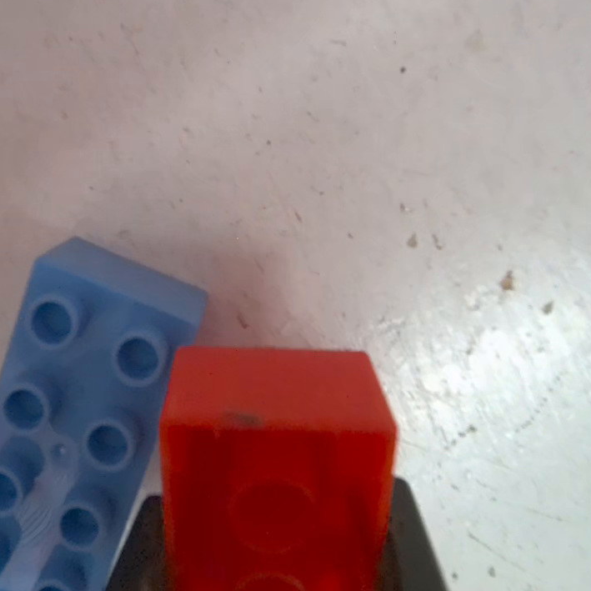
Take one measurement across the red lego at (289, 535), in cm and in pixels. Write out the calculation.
Real span ≈ 2.9 cm
Opposite edges: (166, 535), (385, 535)
Apparent span = 385 - 166 = 219 px
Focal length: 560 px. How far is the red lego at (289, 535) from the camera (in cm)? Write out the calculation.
Distance from the camera = focal length × real span / apparent span = 560 × 2.9 / 219 = 7.4 cm
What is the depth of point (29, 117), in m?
0.116
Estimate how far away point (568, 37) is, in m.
0.105
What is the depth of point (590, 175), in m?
0.108
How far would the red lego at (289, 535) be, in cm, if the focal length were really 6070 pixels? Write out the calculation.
Distance from the camera = focal length × real span / apparent span = 6070 × 2.9 / 219 = 80.4 cm
